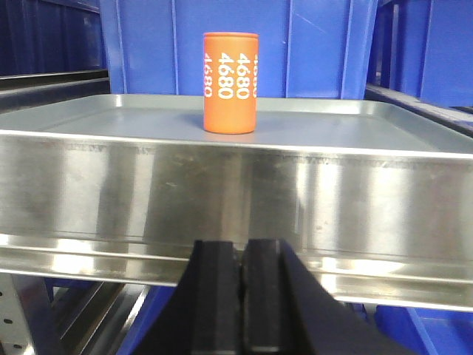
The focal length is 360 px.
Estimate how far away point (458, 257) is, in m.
0.218
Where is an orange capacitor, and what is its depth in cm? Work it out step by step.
Position in the image: (230, 82)
Endpoints: (229, 134), (231, 32)
Size in pixels = √((231 − 229)² + (134 − 32)²) = 102 px
Real size ≈ 8.1 cm
Depth = focal length × real size ÷ size in pixels = 360 × 8.1 ÷ 102 = 28.6 cm
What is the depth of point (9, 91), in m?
0.405
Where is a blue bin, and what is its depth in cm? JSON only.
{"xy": [314, 52], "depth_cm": 43.7}
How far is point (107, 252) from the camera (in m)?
0.244
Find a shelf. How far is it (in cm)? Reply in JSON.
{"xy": [244, 188], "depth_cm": 21.7}
